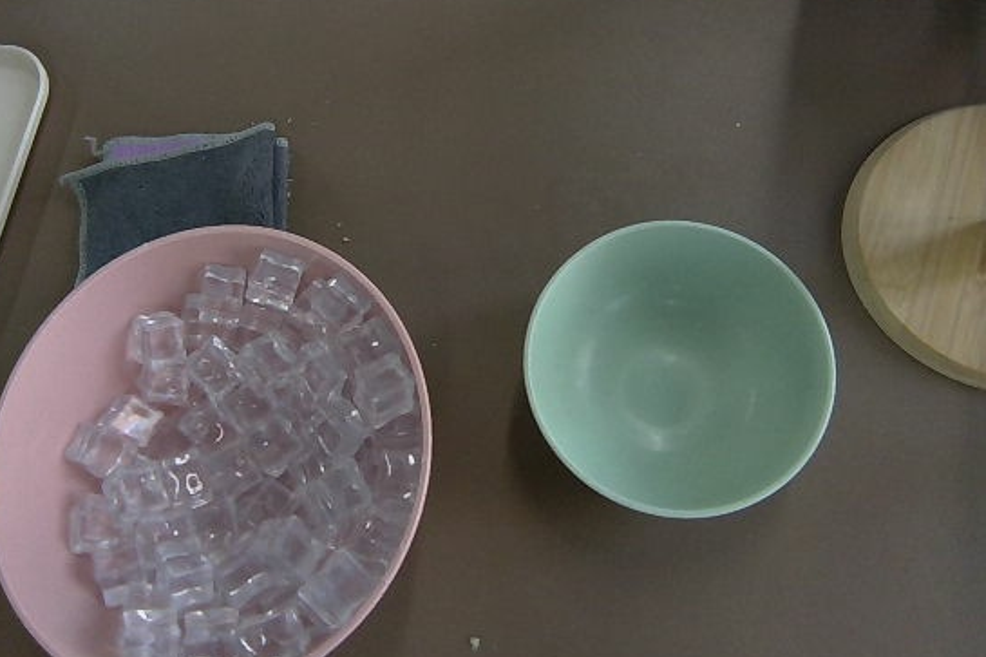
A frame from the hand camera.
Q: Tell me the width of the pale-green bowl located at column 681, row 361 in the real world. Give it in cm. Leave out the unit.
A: 13.3
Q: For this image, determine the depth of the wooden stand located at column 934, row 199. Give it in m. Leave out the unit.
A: 0.422
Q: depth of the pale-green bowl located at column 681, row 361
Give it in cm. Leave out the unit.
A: 41.8
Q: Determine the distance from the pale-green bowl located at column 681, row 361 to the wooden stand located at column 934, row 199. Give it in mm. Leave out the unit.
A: 152
